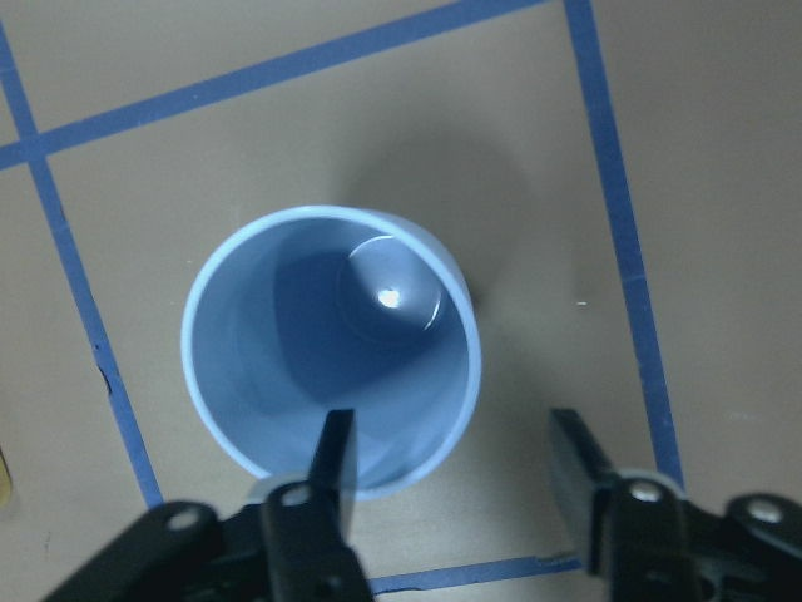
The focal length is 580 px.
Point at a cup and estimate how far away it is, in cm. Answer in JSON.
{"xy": [327, 307], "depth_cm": 23.5}
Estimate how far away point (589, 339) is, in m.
0.229
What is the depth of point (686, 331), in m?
0.225
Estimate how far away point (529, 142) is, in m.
0.219
